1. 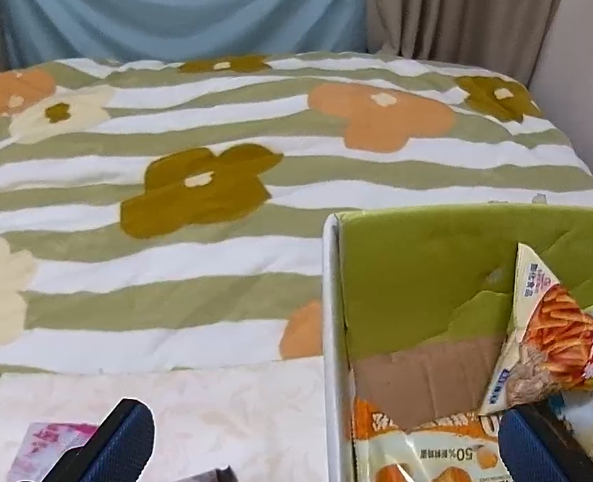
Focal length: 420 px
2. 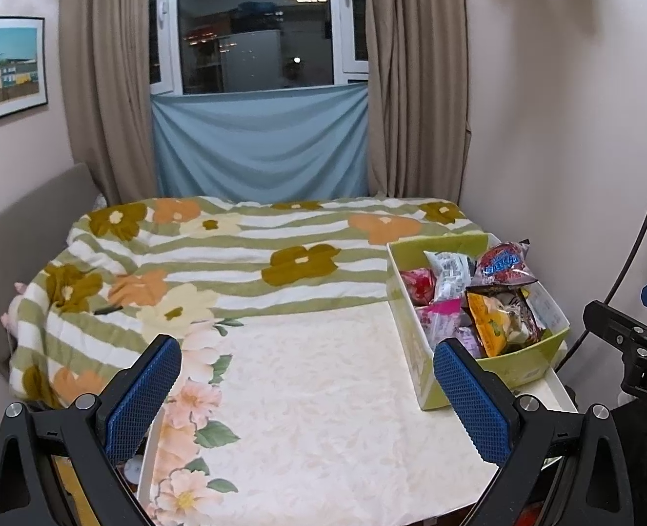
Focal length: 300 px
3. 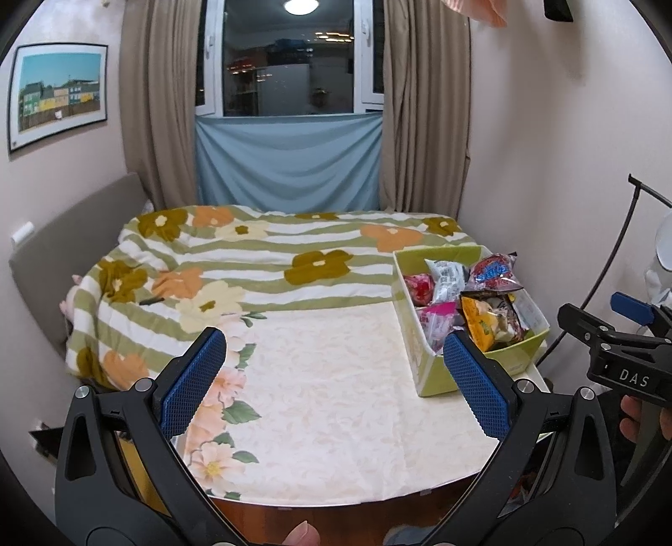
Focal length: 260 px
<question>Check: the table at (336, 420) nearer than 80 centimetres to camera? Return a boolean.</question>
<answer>true</answer>
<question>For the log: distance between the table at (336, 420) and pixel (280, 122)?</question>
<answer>Best guess: 158.2 centimetres.</answer>
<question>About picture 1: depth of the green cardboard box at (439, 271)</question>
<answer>About 26.9 centimetres from the camera.</answer>
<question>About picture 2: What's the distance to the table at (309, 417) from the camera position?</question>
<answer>Its depth is about 40.3 centimetres.</answer>
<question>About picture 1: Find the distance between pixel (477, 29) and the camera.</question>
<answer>That's 115.8 centimetres.</answer>
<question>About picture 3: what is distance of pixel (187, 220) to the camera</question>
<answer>Its depth is about 120.4 centimetres.</answer>
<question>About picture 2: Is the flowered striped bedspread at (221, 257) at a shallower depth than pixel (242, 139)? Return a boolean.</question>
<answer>true</answer>
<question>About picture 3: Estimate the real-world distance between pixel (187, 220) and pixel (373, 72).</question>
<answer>Around 141.1 centimetres, point to point.</answer>
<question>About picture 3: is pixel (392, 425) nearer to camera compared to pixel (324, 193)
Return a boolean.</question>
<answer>true</answer>
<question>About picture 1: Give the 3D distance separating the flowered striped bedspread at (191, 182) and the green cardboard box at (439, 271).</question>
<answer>About 52.6 centimetres, straight-line.</answer>
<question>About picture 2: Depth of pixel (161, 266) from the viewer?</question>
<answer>Around 104.7 centimetres.</answer>
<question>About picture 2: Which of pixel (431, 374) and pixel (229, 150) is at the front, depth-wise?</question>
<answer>Closer: pixel (431, 374)</answer>
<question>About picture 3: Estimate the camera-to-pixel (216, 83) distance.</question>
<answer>Roughly 123.7 centimetres from the viewpoint.</answer>
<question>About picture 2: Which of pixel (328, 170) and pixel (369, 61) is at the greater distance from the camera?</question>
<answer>Pixel (328, 170).</answer>
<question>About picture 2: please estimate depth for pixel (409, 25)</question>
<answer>It's roughly 110.7 centimetres from the lens.</answer>
